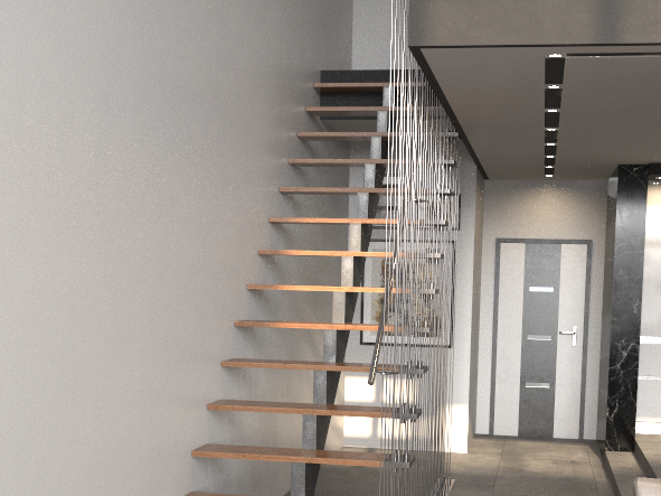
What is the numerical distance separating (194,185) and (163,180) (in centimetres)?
41

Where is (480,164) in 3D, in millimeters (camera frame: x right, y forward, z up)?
(1343, 8868, 742)

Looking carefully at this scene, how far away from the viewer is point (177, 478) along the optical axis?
499cm

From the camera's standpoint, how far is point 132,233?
14.7 ft

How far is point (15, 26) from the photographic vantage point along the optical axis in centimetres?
354

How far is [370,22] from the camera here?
366 inches

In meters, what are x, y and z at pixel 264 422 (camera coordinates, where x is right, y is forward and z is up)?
(-0.45, 6.56, -1.18)

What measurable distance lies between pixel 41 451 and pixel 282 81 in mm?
3873

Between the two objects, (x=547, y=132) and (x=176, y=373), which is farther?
(x=547, y=132)

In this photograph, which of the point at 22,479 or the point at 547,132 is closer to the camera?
the point at 22,479

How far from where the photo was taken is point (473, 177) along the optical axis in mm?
9032

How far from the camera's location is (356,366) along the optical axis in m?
5.50

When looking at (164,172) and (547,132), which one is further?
(547,132)

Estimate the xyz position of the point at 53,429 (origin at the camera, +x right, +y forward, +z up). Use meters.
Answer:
(-1.06, 3.74, -0.69)

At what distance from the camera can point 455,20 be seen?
449cm

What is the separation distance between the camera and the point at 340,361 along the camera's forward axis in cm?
591

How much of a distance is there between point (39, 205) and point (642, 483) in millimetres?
2581

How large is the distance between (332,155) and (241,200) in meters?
2.63

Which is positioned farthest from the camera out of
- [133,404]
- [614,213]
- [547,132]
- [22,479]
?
[614,213]

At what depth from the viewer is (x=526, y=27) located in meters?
4.42

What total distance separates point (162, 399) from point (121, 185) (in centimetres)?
110

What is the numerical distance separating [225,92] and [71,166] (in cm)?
196

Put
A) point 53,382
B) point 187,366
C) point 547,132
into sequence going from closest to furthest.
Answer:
point 53,382, point 187,366, point 547,132
